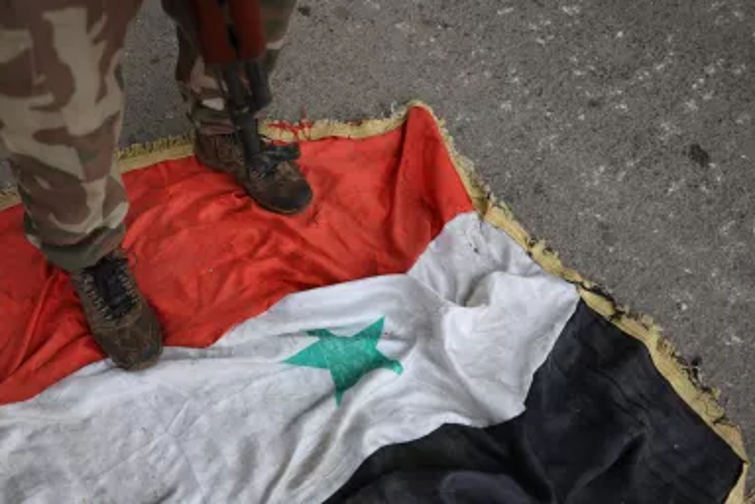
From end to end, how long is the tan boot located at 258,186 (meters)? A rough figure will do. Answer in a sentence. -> That's around 0.3 meters.
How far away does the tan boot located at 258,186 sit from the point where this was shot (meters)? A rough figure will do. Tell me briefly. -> Estimated at 2.6 meters.
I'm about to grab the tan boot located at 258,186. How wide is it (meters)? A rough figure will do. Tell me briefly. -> 0.1 meters or so.
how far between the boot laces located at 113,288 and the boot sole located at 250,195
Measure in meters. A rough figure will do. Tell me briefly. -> 0.4 meters
